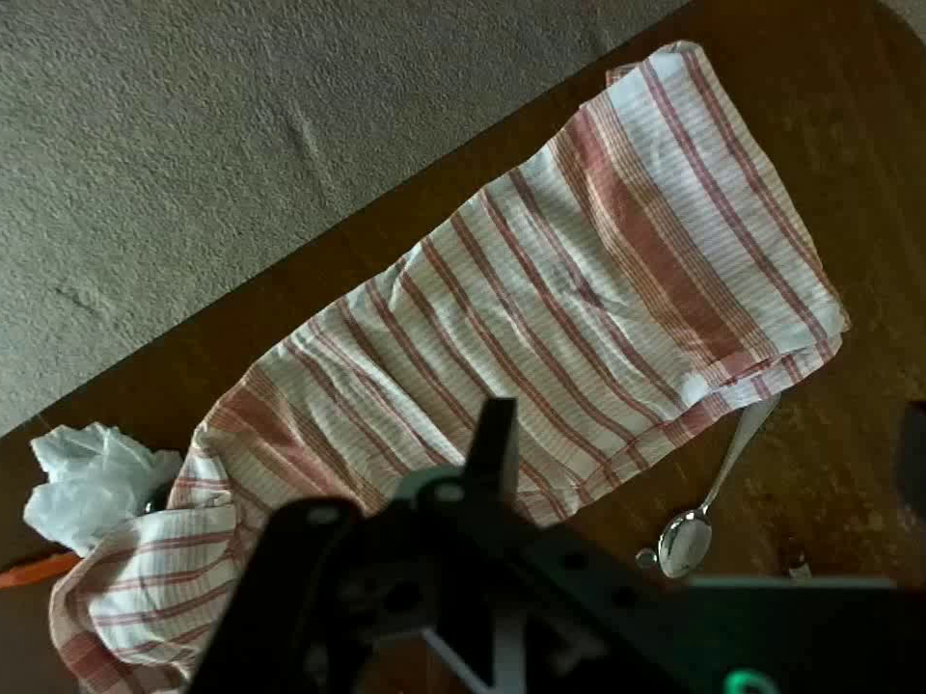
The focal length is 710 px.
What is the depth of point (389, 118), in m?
1.277
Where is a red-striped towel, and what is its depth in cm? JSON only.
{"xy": [614, 295], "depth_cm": 53.6}
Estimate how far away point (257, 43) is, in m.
1.227
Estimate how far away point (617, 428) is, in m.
0.589
